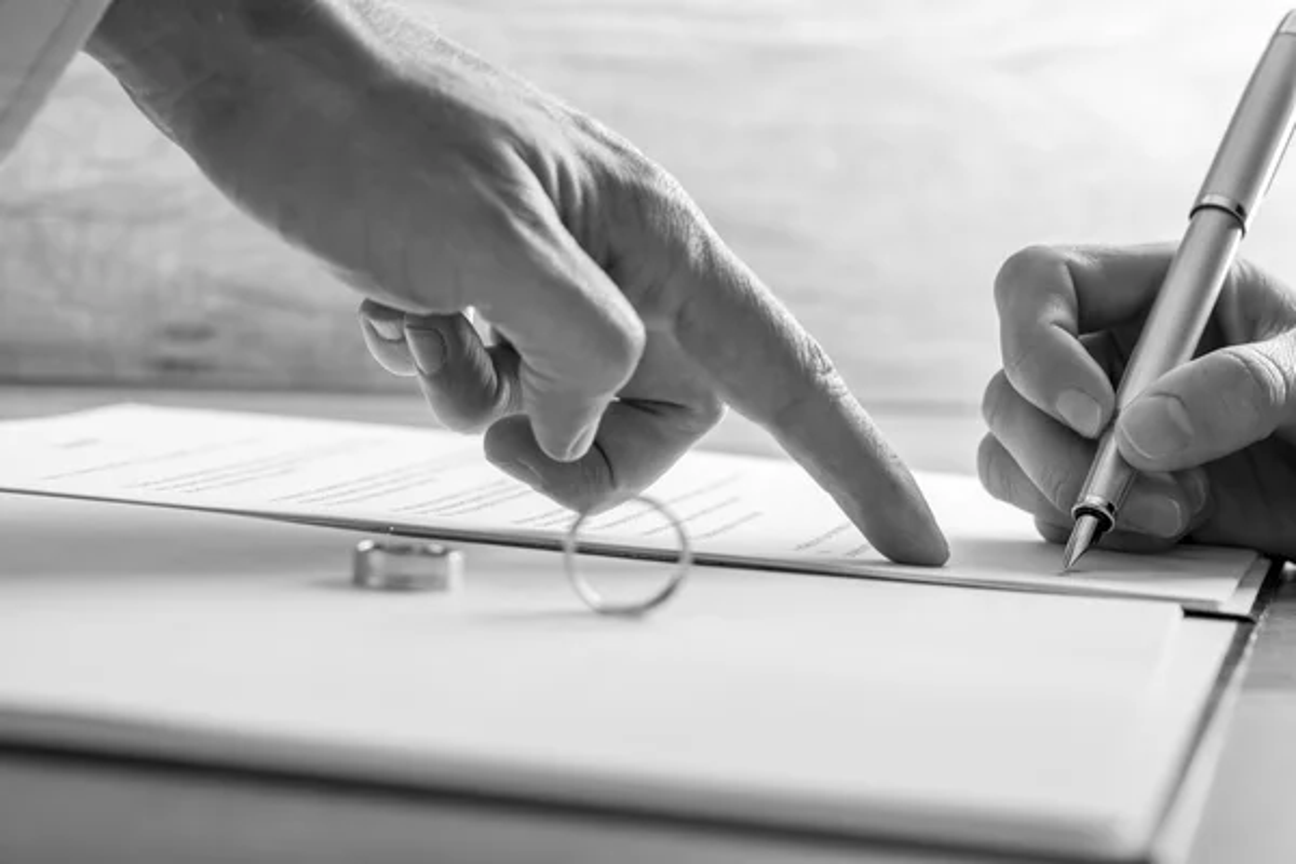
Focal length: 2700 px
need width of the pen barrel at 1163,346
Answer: 1.1 cm
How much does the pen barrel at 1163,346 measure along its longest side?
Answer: 7.0 cm
